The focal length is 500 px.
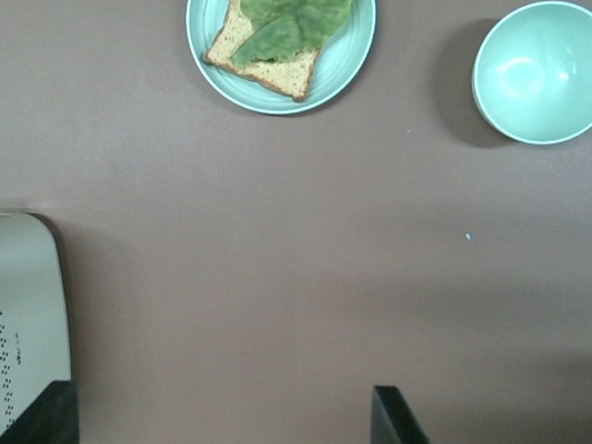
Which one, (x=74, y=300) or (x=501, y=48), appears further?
(x=74, y=300)

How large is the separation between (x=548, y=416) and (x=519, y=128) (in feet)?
1.08

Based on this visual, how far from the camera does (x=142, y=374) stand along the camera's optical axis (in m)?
0.59

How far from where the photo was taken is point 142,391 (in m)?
0.59

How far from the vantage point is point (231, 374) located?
0.59 metres

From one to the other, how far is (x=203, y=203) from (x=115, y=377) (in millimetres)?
239

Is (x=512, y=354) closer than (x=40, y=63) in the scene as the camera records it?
No

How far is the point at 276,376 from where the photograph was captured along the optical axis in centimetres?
58.6

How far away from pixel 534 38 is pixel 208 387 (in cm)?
52.1

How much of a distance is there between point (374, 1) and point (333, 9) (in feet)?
0.14

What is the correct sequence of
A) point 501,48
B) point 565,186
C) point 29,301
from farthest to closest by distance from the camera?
point 565,186
point 501,48
point 29,301

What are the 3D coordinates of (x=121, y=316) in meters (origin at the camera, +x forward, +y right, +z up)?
(0.579, -0.207, -0.113)

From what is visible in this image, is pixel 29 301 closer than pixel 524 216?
Yes

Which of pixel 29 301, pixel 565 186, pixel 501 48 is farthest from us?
pixel 565 186

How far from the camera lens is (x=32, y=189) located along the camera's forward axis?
561 millimetres

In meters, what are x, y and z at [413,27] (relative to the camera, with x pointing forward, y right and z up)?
(0.540, 0.124, 0.206)

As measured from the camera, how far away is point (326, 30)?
515mm

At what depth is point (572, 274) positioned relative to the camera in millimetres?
570

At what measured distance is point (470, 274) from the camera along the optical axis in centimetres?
57.1

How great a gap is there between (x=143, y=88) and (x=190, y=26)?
8.6 centimetres

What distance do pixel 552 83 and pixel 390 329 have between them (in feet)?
1.02

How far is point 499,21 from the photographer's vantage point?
53.9 centimetres

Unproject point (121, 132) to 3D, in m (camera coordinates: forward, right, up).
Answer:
(0.554, -0.198, 0.102)
